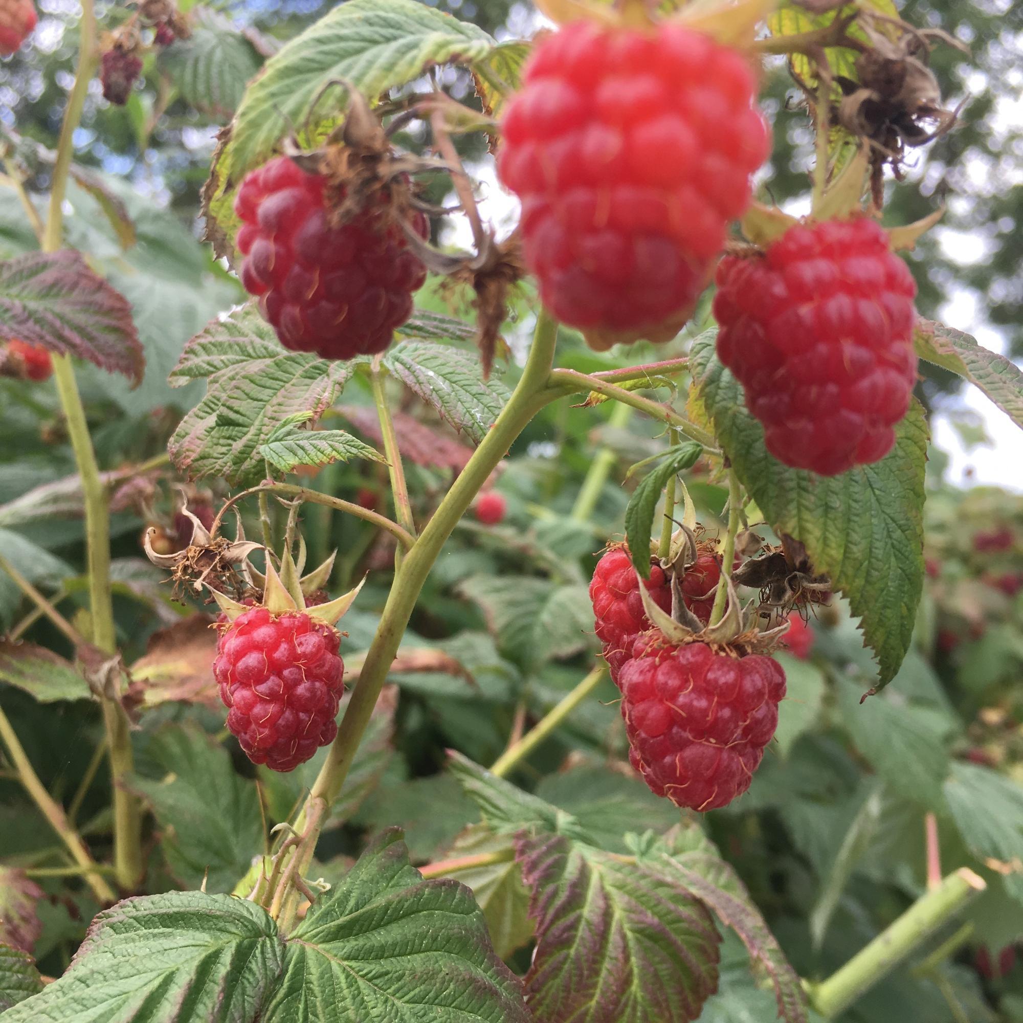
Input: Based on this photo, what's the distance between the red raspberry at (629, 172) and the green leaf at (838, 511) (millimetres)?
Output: ~50 mm
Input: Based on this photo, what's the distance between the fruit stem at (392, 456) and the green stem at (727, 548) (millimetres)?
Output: ~45 mm
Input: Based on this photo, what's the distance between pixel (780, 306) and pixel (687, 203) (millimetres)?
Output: ~23 mm
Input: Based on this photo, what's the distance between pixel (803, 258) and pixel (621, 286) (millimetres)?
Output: ~27 mm
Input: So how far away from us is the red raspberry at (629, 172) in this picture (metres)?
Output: It's about 0.104 m away.
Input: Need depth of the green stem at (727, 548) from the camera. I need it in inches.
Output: About 5.9 in.
